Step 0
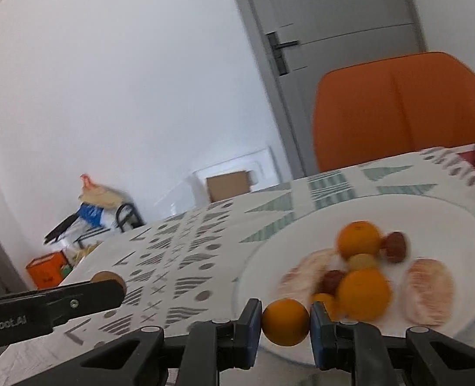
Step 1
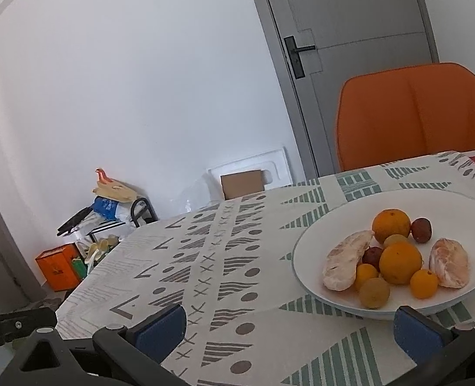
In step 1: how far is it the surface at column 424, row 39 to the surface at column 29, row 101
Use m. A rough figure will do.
2.6

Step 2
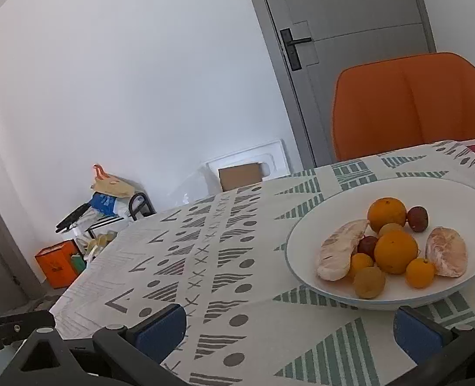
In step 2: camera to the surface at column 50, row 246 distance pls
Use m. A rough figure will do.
2.4

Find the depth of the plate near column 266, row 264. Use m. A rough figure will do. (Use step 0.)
0.3

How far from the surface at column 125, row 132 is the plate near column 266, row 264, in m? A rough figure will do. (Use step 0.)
1.8

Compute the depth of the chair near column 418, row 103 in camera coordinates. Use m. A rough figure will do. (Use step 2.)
0.7

